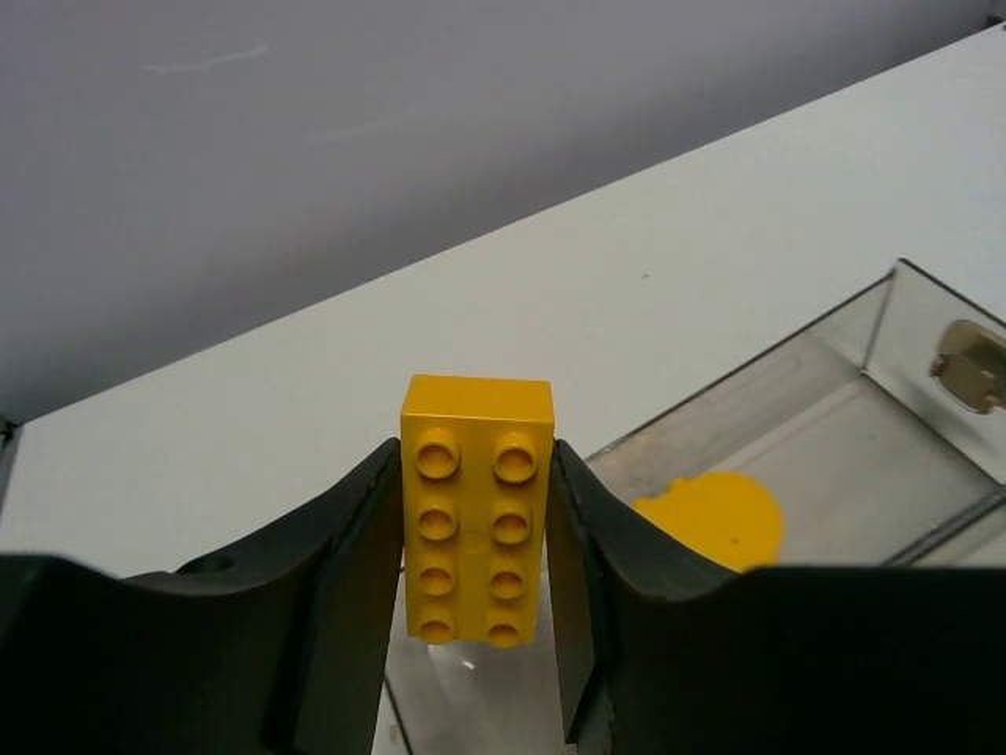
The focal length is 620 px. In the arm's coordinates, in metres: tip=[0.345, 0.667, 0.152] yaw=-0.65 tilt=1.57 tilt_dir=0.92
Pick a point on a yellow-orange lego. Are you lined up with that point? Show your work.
Yellow-orange lego: at (477, 433)
Where the gripper would land if lowered straight down: (477, 455)
Error right in the picture ≈ 0.006 m
Error up in the picture ≈ -0.009 m, after correcting for the viewing angle (in raw pixels, the point is above the landing spot)
Picture right, in the arm's axes = (cos(yaw), sin(yaw)) = (cos(-0.65), sin(-0.65)) = (0.796, -0.605)
Picture up, in the arm's axes = (-sin(yaw), cos(yaw)) = (0.605, 0.796)
Move = error right × picture right + error up × picture up = 0.006 × (0.796, -0.605) + (-0.009) × (0.605, 0.796) = (-0.001, -0.011) m
Target = tip + move = (0.345, 0.667) + (-0.001, -0.011) = (0.344, 0.656) m
Distance to move = √((-0.001)² + (-0.011)²) = 0.011 m
Lined up (within 0.02 m)? 0.011 < 0.02, so yes
